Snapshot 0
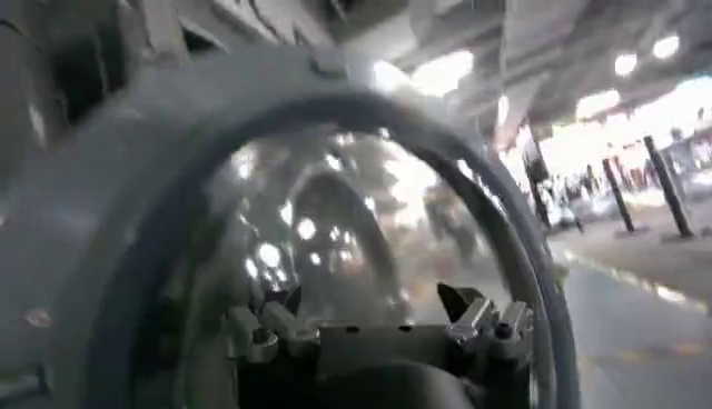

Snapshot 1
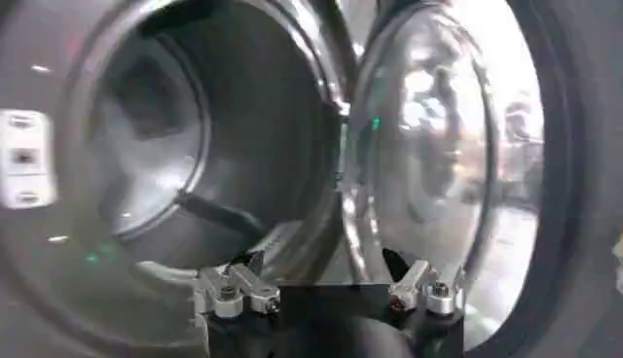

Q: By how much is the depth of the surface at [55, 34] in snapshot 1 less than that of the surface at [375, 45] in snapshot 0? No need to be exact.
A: 5.25 m
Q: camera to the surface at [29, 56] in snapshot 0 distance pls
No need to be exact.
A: 0.30 m
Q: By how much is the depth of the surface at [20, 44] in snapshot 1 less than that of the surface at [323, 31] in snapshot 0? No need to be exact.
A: 4.62 m
